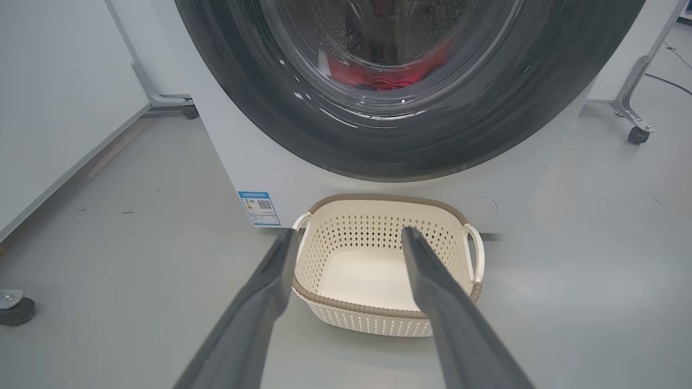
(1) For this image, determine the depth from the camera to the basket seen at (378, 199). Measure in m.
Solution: The camera is 0.50 metres from the basket seen at (378, 199).
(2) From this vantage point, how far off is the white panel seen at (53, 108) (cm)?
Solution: About 76 centimetres.
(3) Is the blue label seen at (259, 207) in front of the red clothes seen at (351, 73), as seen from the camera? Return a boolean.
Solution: False
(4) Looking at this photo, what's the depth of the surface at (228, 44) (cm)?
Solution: 33 centimetres or so.
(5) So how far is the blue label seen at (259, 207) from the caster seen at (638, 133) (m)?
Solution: Best guess: 1.16 metres.
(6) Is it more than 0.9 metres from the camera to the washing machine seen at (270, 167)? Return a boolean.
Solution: False
